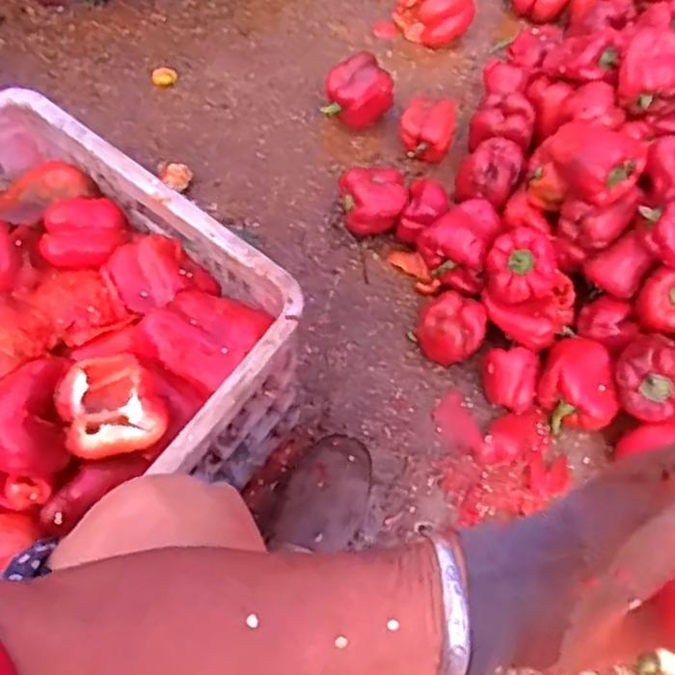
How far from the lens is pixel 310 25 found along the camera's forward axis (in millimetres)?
1086

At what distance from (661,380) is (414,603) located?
0.575m

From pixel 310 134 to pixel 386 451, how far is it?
47.2cm

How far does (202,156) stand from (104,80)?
0.200 meters

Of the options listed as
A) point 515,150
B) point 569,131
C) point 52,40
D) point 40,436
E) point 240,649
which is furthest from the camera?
point 52,40

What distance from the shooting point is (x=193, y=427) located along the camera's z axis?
1.696ft

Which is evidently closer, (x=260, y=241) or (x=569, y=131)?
(x=569, y=131)

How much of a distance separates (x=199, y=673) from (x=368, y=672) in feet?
0.207

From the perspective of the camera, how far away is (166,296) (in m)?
0.623

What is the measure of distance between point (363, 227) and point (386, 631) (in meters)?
0.694

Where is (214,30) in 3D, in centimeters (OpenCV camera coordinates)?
(-19.0, -47.5, 108.0)

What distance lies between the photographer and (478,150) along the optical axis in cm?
93.3

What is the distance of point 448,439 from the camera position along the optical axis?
82.5cm

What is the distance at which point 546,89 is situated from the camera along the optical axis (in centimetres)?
95.2

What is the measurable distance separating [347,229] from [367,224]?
1.86 inches

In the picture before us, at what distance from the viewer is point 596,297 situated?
0.861 metres

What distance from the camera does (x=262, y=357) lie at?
0.541 meters

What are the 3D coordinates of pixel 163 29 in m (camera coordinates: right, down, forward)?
(-0.267, -0.473, 1.073)

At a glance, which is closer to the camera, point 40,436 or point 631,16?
point 40,436

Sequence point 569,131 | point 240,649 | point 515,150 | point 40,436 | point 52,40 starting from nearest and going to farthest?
point 240,649
point 40,436
point 569,131
point 515,150
point 52,40

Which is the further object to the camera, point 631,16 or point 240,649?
point 631,16

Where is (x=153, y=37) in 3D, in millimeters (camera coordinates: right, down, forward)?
(-280, -458, 1065)

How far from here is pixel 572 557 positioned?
0.842ft
